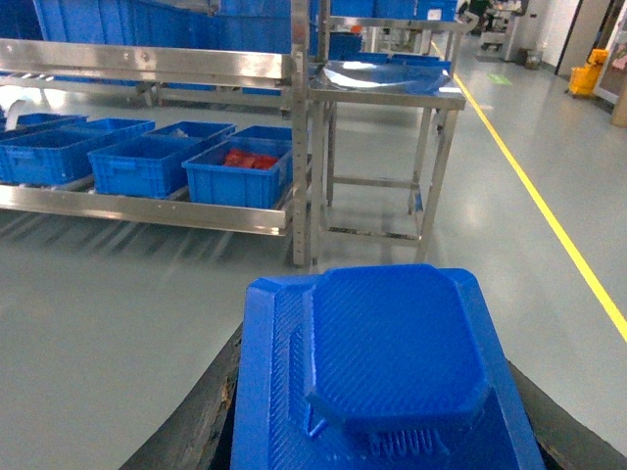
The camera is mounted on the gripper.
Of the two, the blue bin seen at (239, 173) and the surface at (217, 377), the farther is the blue bin seen at (239, 173).
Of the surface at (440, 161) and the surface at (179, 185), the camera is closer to the surface at (440, 161).
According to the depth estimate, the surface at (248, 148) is 6.1 feet from the camera.
